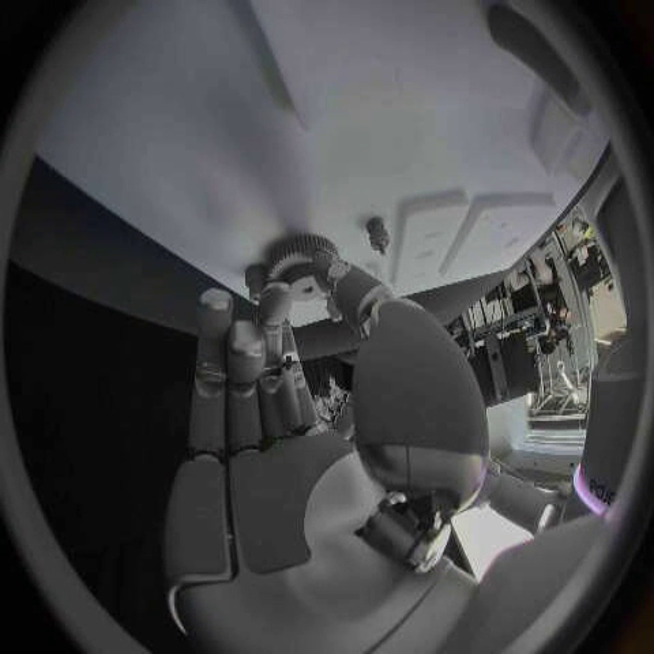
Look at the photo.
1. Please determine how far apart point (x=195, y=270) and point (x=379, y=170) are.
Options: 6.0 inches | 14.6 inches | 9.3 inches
6.0 inches
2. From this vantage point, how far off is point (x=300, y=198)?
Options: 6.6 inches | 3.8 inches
3.8 inches
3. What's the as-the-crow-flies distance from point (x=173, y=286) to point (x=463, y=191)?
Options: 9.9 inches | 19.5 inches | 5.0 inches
9.9 inches
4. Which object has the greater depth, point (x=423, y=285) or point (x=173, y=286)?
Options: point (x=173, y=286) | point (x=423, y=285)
point (x=423, y=285)
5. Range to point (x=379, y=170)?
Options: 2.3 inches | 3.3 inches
3.3 inches
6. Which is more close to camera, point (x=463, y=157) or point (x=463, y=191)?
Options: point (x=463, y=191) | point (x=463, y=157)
point (x=463, y=157)
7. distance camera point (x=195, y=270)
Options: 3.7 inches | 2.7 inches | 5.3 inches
5.3 inches
